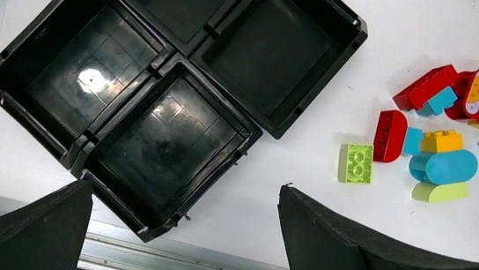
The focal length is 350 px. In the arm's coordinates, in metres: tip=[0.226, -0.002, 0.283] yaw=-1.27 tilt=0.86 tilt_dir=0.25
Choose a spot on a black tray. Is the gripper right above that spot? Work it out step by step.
Black tray: at (176, 138)
Going straight down, the gripper lands at: (181, 161)
Error right in the picture ≈ -0.006 m
Error up in the picture ≈ 0.028 m
Picture right, in the arm's axes = (cos(yaw), sin(yaw)) = (cos(-1.27), sin(-1.27)) = (0.296, -0.955)
Picture up, in the arm's axes = (-sin(yaw), cos(yaw)) = (0.955, 0.296)
Move = error right × picture right + error up × picture up = -0.006 × (0.296, -0.955) + 0.028 × (0.955, 0.296) = (0.025, 0.014) m
Goal = tip + move = (0.226, -0.002) + (0.025, 0.014) = (0.251, 0.012) m
Length of the move = √(0.025² + 0.014²) = 0.029 m
Lined up (within 0.02 m)? 0.029 ≥ 0.02, so no
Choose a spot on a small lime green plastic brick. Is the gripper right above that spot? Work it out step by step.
Small lime green plastic brick: at (357, 157)
Going straight down, the gripper lands at: (181, 161)
Error right in the picture ≈ 0.213 m
Error up in the picture ≈ 0.006 m
Picture right, in the arm's axes = (cos(yaw), sin(yaw)) = (cos(-1.27), sin(-1.27)) = (0.296, -0.955)
Picture up, in the arm's axes = (-sin(yaw), cos(yaw)) = (0.955, 0.296)
Move = error right × picture right + error up × picture up = 0.213 × (0.296, -0.955) + 0.006 × (0.955, 0.296) = (0.069, -0.202) m
Goal = tip + move = (0.226, -0.002) + (0.069, -0.202) = (0.295, -0.204) m
Length of the move = √(0.069² + (-0.202)²) = 0.213 m
Lined up (within 0.02 m)? 0.213 ≥ 0.02, so no
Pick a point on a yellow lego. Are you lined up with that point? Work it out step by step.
Yellow lego: at (445, 140)
Going straight down, the gripper lands at: (181, 161)
Error right in the picture ≈ 0.311 m
Error up in the picture ≈ 0.026 m
Picture right, in the arm's axes = (cos(yaw), sin(yaw)) = (cos(-1.27), sin(-1.27)) = (0.296, -0.955)
Picture up, in the arm's axes = (-sin(yaw), cos(yaw)) = (0.955, 0.296)
Move = error right × picture right + error up × picture up = 0.311 × (0.296, -0.955) + 0.026 × (0.955, 0.296) = (0.117, -0.289) m
Goal = tip + move = (0.226, -0.002) + (0.117, -0.289) = (0.343, -0.291) m
Length of the move = √(0.117² + (-0.289)²) = 0.312 m
Lined up (within 0.02 m)? 0.312 ≥ 0.02, so no
